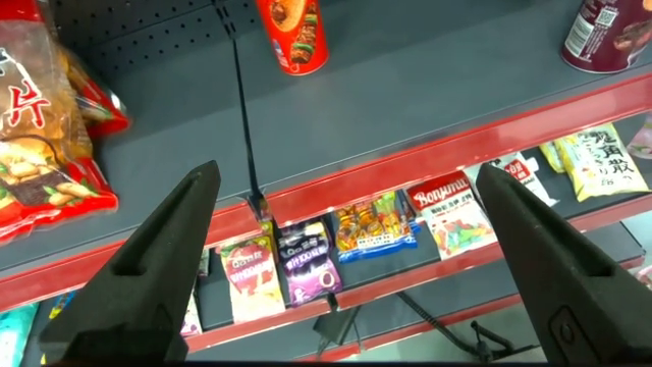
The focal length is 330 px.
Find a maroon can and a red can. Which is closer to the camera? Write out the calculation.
Maroon can: pixel (609, 34), depth ≈ 29.4 cm
Red can: pixel (290, 16), depth ≈ 34.8 cm
Depths: 29.4 < 34.8
Answer: maroon can
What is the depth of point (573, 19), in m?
0.364
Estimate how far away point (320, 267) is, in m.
0.682
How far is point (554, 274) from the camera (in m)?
0.085
